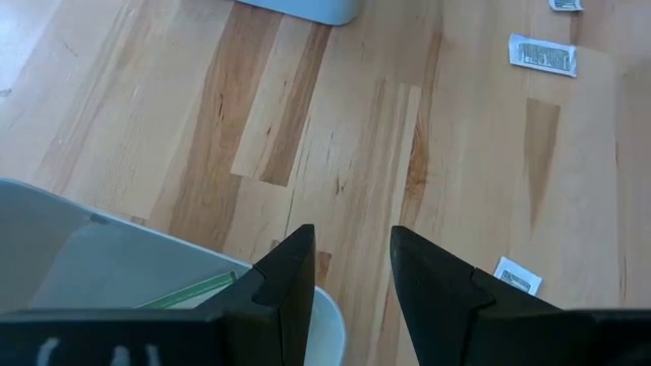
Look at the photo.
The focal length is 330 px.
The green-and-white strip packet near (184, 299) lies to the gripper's left.
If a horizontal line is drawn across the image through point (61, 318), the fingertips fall above it.
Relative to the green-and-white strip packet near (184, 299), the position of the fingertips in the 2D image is higher.
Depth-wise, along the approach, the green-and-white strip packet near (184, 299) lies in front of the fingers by 0.08 m.
